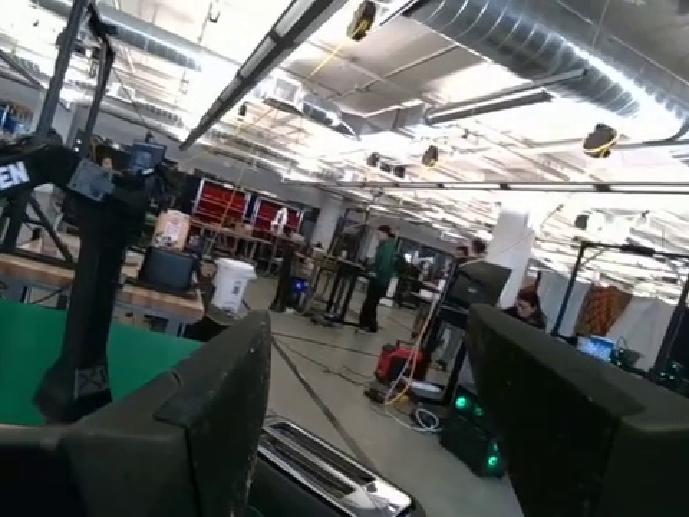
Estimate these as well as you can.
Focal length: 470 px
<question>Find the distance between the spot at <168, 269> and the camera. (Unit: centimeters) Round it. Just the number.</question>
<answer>206</answer>
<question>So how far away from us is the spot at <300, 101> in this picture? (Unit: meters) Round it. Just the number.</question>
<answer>5.45</answer>
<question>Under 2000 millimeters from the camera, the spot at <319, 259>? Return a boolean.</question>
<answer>False</answer>
